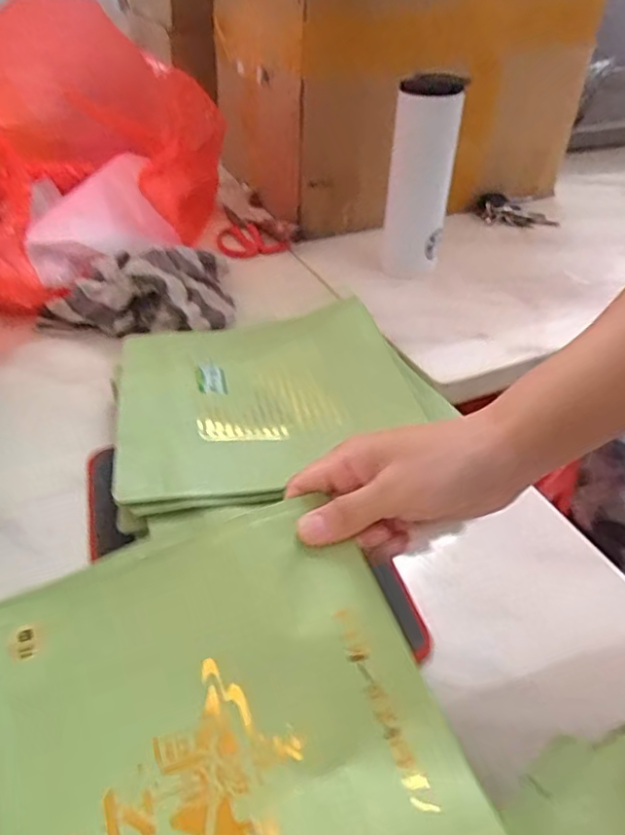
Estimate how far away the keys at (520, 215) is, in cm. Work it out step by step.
Endpoints: (473, 211), (557, 221)
True size ≈ 12.1 cm
Size in pixels = √((557 - 473)² + (221 - 211)²) = 85 px
Focal length ≈ 610 px
Depth = focal length · true size / size in pixels = 610 · 12.1 / 85 = 86.8 cm
